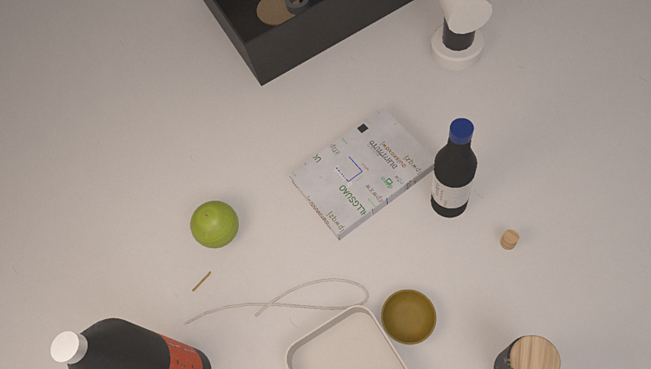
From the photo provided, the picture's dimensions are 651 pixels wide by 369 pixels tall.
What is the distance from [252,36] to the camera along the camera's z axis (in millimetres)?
1076

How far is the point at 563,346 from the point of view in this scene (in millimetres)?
732

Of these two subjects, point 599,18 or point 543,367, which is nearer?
point 543,367

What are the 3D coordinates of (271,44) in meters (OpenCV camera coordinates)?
(-0.101, -0.259, 0.945)

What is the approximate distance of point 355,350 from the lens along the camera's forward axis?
0.768m

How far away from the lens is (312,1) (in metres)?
1.095

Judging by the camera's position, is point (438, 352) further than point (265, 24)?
No

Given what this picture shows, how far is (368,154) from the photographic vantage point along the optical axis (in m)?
0.886

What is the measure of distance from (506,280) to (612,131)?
32.7cm

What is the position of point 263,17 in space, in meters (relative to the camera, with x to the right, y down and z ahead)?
(-0.132, -0.358, 1.090)

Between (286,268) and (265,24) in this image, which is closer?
(286,268)

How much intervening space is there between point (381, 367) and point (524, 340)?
224 millimetres

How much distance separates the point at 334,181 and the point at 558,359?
16.98 inches

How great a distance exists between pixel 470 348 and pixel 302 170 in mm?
394

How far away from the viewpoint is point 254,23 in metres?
1.092

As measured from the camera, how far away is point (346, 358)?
765 mm

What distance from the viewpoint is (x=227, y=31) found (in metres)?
1.039
